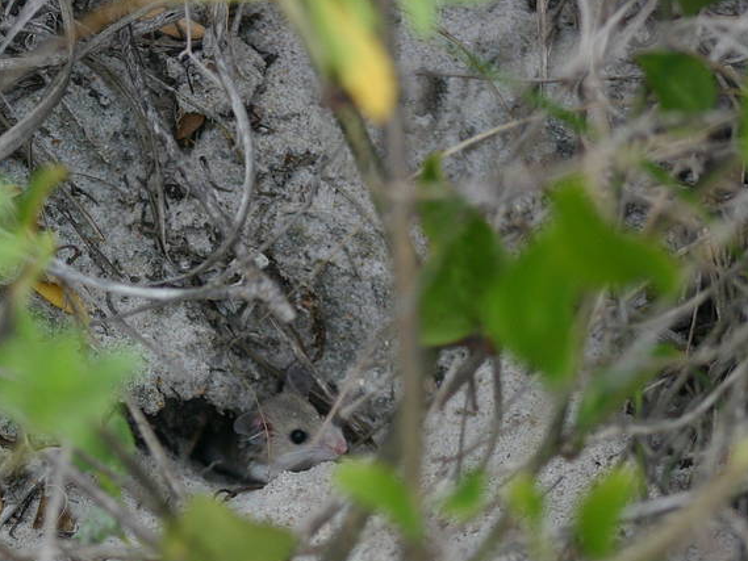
Please determine how far apart the surface at (x=259, y=540) and the green leaf located at (x=568, y=280) are. Measure in inches. Digits only. Answer: 3.2
depth of the surface at (x=225, y=538)
Measure in inches. Digits only. Answer: 15.6
How far do you reckon the surface at (x=543, y=302) is from the surface at (x=225, y=538)? Measure in inches. Digits only. Answer: 3.1
I want to know how far the green leaf located at (x=568, y=280) is from the camera. Measure in inches. Digits only. Answer: 15.1
